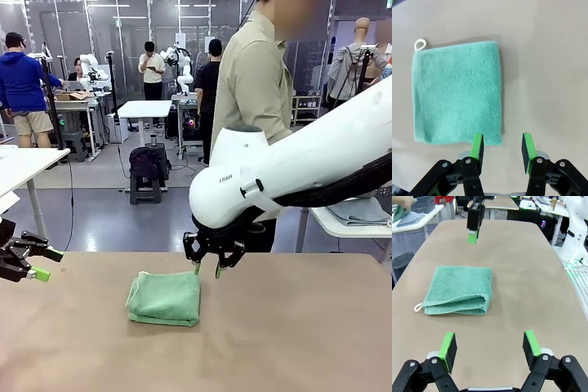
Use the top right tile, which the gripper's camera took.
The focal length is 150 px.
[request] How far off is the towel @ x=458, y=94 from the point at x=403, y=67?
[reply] 158 millimeters
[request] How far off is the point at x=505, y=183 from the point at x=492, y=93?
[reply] 212 millimeters
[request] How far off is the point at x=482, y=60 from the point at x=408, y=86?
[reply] 187 millimeters
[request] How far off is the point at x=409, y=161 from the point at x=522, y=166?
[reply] 324 millimeters
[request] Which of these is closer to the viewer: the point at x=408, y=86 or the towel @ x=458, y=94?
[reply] The towel @ x=458, y=94
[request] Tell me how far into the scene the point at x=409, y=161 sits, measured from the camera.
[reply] 367 millimeters
